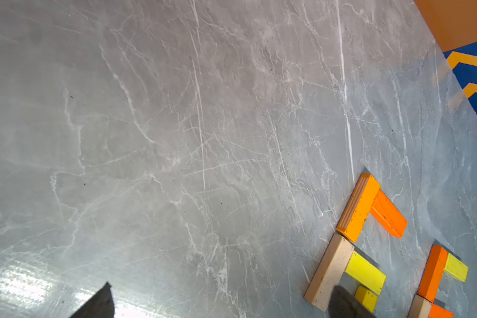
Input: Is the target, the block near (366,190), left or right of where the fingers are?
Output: Right
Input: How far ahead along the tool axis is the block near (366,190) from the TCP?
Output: 8.2 in
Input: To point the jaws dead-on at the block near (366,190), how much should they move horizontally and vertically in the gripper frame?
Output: 7.7 in right and 3.2 in down
